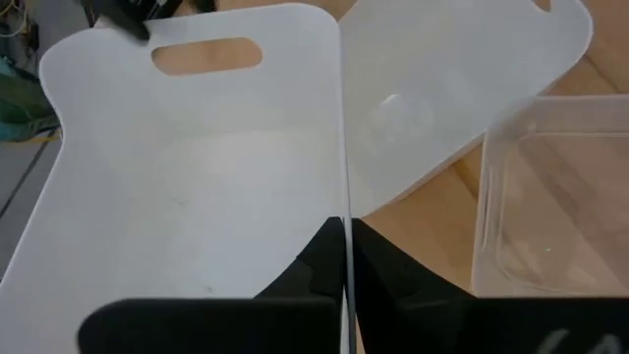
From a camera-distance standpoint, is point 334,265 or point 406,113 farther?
point 406,113

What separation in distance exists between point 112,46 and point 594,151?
1.046ft

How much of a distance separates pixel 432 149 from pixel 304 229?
0.16 meters

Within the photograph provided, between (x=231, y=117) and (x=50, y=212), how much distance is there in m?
0.11

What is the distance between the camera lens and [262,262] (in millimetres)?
181

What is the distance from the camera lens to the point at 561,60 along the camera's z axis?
0.778 ft

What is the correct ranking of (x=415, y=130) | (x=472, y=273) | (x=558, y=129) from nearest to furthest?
(x=558, y=129) → (x=472, y=273) → (x=415, y=130)

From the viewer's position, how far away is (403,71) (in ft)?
0.99

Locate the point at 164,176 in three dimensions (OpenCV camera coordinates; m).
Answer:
(-0.102, -0.002, 0.213)

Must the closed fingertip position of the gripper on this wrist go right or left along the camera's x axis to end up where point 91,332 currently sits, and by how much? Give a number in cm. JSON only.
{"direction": "left", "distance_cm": 3.6}

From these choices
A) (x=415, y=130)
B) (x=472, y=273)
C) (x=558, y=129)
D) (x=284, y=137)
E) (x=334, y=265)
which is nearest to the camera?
(x=334, y=265)

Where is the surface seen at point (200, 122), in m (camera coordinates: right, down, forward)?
(-0.079, -0.039, 0.215)

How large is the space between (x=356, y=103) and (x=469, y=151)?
0.391 ft

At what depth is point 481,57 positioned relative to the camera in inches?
10.50

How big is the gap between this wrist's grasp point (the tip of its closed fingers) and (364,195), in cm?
21.3

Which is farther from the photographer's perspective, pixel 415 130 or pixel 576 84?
pixel 415 130

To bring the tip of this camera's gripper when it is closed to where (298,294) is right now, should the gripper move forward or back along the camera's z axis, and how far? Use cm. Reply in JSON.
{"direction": "back", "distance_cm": 5.0}

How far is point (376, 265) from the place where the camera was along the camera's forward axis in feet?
0.23

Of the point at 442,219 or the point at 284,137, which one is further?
the point at 442,219

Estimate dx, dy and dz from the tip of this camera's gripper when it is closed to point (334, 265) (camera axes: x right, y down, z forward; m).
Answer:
(-0.006, 0.000, -0.038)

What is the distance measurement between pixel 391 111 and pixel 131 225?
0.778 ft

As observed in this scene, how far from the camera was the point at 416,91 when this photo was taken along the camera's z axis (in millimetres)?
295

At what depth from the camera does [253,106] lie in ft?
0.67

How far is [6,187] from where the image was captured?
3.12 m

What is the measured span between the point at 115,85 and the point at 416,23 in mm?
255

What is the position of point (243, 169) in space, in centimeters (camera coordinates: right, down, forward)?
(-4.8, -0.7, 20.9)

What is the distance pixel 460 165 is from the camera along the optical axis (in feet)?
0.90
